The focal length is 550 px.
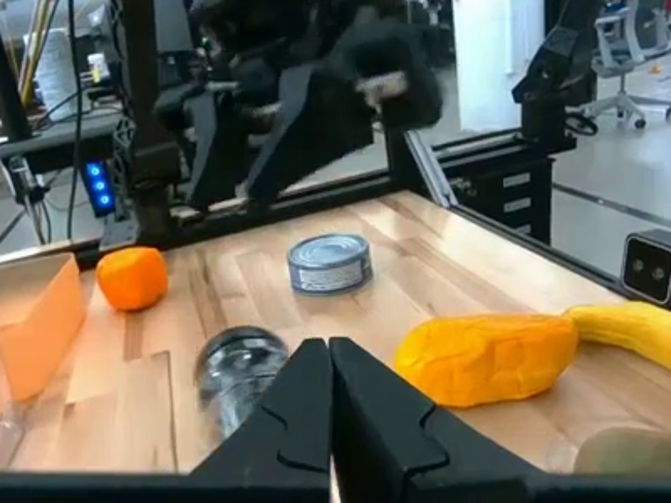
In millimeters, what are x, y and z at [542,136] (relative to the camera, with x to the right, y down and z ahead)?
(314, -176, 871)

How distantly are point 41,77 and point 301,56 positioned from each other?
106.8 cm

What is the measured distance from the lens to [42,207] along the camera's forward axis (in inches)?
43.48

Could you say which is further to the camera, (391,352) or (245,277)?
(245,277)

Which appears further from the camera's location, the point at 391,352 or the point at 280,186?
the point at 391,352

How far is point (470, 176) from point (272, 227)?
31.0cm

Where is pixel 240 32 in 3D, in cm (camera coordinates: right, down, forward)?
(-5.7, -12.9, 31.9)

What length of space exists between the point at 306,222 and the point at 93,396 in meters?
0.390

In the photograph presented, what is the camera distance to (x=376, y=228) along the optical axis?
68.2 cm

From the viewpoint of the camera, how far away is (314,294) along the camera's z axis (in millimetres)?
538

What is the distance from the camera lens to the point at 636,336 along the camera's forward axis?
14.43 inches

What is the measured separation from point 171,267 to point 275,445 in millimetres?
631

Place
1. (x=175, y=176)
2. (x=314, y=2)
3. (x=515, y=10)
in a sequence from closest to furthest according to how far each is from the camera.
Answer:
1. (x=314, y=2)
2. (x=175, y=176)
3. (x=515, y=10)

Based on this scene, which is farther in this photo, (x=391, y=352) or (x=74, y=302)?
(x=74, y=302)

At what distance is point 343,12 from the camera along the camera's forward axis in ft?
1.126

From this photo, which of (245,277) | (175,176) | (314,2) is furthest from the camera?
(175,176)

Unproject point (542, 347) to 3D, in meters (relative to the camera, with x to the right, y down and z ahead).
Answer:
(0.125, 0.059, 0.343)

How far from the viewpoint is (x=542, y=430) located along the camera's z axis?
1.074 feet

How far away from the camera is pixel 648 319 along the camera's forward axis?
14.27 inches

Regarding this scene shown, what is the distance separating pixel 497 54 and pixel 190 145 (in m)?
3.743

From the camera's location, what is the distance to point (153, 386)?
0.423 m

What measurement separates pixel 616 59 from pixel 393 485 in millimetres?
4601

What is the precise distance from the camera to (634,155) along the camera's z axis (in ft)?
11.574
